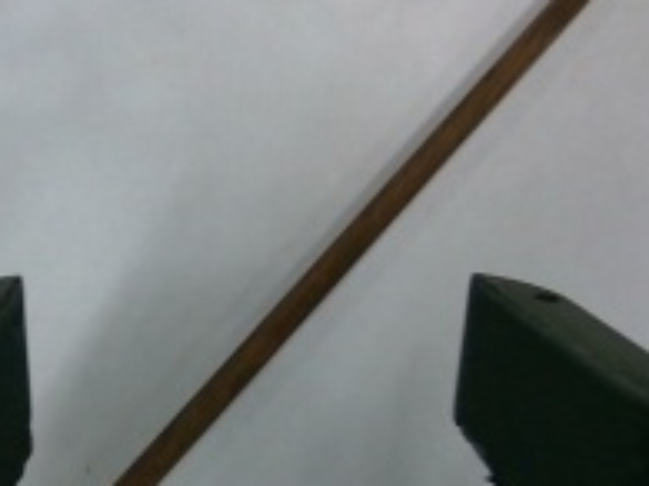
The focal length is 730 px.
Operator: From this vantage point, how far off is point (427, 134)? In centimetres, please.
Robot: I'd say 14.3 centimetres.
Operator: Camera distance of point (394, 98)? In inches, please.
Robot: Around 5.6 inches.
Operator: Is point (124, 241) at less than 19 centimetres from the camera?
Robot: Yep.
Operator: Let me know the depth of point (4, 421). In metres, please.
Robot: Roughly 0.081 metres from the viewpoint.
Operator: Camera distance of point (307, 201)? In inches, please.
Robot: Close to 5.5 inches.
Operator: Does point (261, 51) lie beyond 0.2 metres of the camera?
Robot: Nope.
